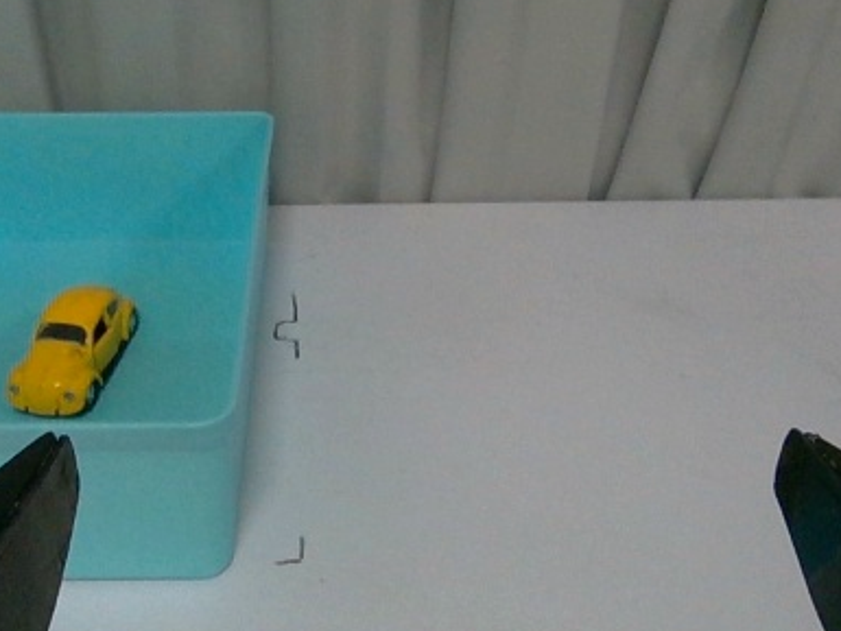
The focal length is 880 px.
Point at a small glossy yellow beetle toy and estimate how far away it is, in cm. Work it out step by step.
Position in the image: (70, 346)
Endpoints: (36, 334), (107, 373)
Size in pixels = √((107 − 36)² + (373 − 334)²) = 81 px
Real size ≈ 4.3 cm
Depth = focal length × real size ÷ size in pixels = 880 × 4.3 ÷ 81 = 46.7 cm
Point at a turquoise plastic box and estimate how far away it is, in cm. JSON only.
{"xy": [164, 485], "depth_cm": 34.0}
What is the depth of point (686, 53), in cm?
60.3
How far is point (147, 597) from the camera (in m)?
0.378
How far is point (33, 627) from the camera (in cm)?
8.9
